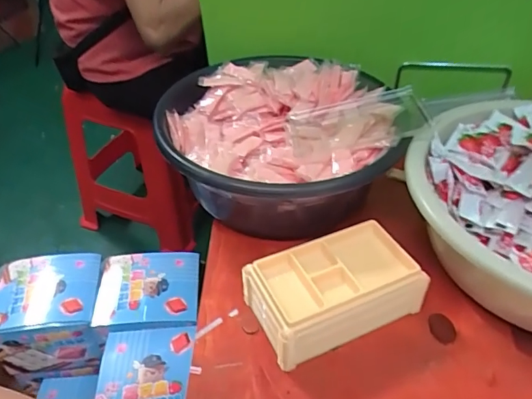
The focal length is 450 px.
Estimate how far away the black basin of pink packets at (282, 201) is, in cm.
50.2
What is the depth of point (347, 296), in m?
0.37
